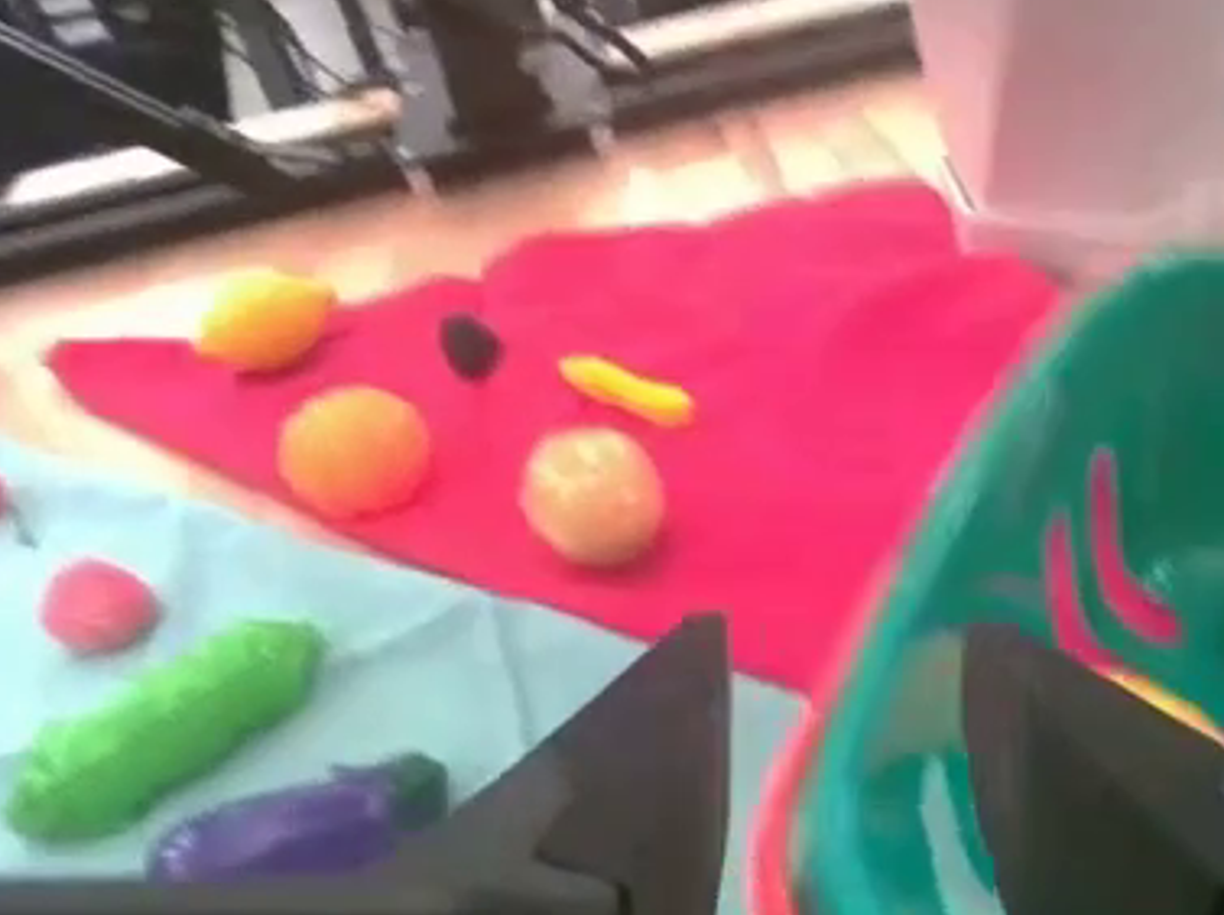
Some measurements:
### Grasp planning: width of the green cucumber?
roughly 3.3 cm

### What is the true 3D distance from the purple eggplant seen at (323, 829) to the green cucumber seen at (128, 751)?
roughly 7.7 cm

